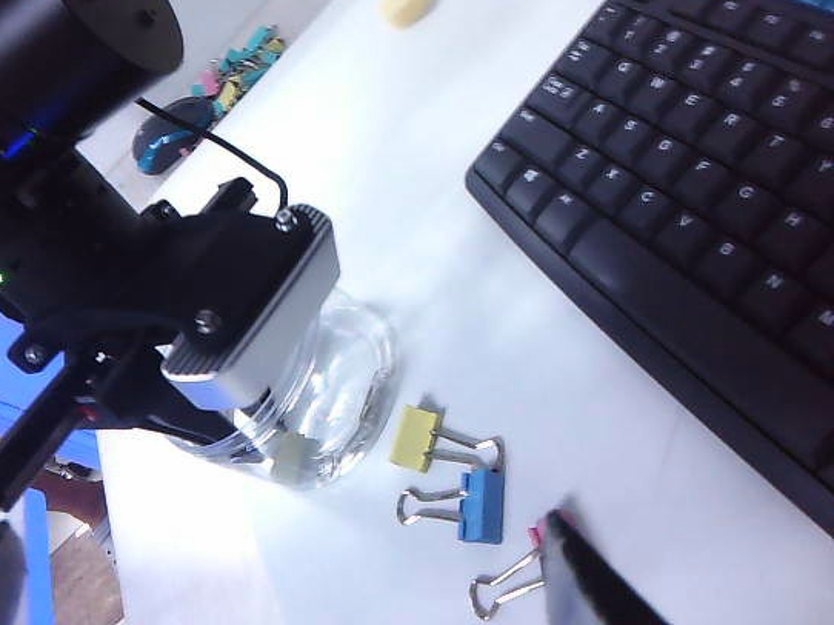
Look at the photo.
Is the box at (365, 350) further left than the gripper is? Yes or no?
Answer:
no
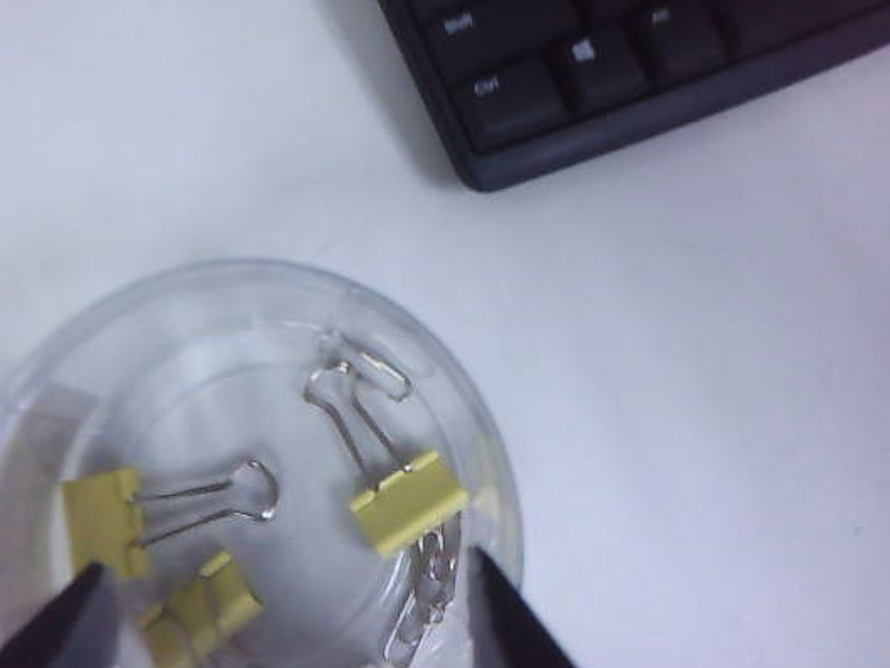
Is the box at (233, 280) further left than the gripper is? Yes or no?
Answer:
yes
